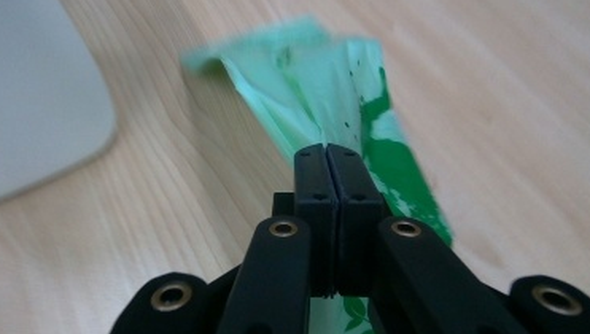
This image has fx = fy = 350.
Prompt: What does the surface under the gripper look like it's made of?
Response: Light-coloured wood

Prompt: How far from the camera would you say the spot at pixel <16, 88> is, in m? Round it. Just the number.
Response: 0.22

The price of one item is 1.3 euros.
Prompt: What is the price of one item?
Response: One item costs 1.3 euros.

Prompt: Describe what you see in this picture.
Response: A black gripper is held over a crumpled green plastic wrapper or bag on a light wood-grain surface, with part of a pale, round-cornered object at the left.

